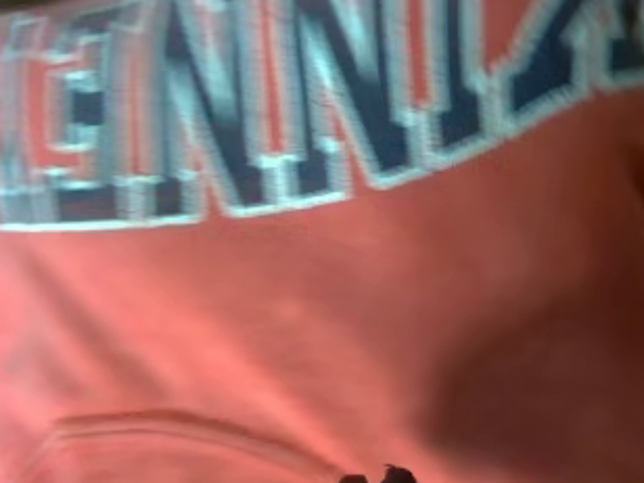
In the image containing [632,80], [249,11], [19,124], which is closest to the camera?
[632,80]

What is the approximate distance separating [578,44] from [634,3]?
10mm

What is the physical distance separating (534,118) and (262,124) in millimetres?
51

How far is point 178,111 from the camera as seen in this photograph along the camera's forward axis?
5.49 inches

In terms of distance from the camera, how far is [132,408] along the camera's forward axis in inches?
6.09

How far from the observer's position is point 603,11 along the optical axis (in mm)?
97

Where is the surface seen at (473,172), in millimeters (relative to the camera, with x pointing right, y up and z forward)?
(25, 11, 108)

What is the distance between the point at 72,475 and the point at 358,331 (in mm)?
91

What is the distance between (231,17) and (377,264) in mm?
54

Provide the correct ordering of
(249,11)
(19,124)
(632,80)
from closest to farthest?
1. (632,80)
2. (249,11)
3. (19,124)

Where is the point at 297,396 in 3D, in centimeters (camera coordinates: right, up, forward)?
(-0.4, -3.1, 13.3)

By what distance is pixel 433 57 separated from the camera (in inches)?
4.26

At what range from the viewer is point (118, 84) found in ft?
0.48

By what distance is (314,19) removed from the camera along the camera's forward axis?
120mm

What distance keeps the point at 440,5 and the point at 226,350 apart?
78 mm

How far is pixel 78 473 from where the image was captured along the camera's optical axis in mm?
167

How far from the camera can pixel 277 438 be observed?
0.14m

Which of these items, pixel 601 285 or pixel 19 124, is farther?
pixel 19 124

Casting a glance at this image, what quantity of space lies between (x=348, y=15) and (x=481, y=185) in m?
0.04

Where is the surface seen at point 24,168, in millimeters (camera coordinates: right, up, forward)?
(-69, 17, 164)

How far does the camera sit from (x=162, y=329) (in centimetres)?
14.7

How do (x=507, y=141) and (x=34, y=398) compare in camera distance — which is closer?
(x=507, y=141)
